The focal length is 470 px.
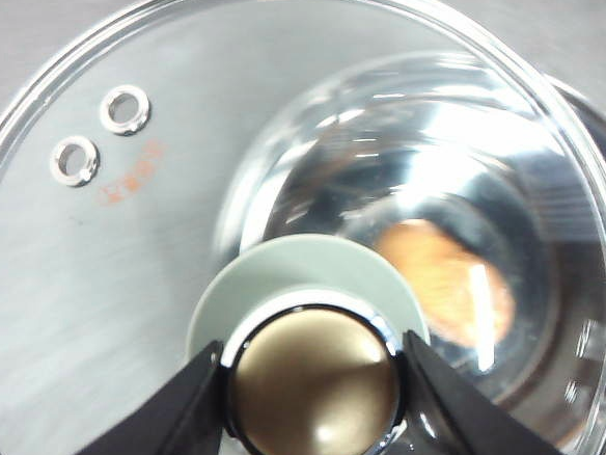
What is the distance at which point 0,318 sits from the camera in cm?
39.9

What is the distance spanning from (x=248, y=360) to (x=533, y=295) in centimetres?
27.5

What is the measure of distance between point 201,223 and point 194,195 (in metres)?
0.025

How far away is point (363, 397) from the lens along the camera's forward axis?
87mm

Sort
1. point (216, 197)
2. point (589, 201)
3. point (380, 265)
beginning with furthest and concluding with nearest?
point (216, 197) → point (589, 201) → point (380, 265)

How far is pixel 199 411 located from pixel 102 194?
0.366 metres

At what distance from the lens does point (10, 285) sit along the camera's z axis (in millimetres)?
402

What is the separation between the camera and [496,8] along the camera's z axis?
40.2 centimetres

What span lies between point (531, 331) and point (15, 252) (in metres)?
0.407

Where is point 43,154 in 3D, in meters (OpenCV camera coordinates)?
(-0.222, -0.063, 0.416)

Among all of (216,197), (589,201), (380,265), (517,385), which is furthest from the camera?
(216,197)

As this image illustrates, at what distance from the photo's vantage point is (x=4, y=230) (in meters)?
0.408

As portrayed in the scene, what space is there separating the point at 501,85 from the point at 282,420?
15.6 centimetres

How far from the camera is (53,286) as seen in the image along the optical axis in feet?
1.310

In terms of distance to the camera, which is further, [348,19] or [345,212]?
[348,19]

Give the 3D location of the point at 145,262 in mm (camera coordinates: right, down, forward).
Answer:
(-130, 29, 396)

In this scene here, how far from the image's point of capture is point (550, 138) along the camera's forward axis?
0.586 feet

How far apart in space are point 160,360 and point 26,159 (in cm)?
20.8

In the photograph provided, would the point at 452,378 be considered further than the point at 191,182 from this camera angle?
No

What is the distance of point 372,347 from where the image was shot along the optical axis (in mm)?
90

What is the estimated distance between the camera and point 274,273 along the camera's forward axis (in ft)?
0.384

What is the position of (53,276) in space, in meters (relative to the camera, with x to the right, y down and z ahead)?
(-0.206, 0.041, 0.400)

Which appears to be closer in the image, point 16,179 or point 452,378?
point 452,378
